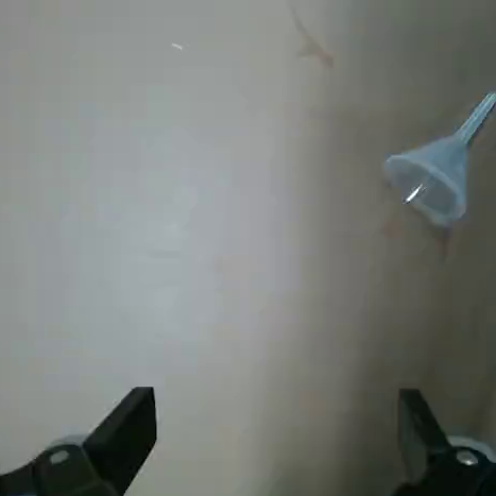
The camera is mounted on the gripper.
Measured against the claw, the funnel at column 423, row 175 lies right.
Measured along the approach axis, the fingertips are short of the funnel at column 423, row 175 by 0.30m.
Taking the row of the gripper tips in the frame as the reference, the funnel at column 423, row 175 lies above it.
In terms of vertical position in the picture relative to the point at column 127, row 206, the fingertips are further down.
